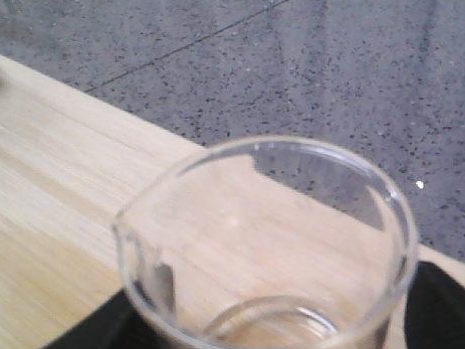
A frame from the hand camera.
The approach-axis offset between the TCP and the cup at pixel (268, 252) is 36 millimetres.
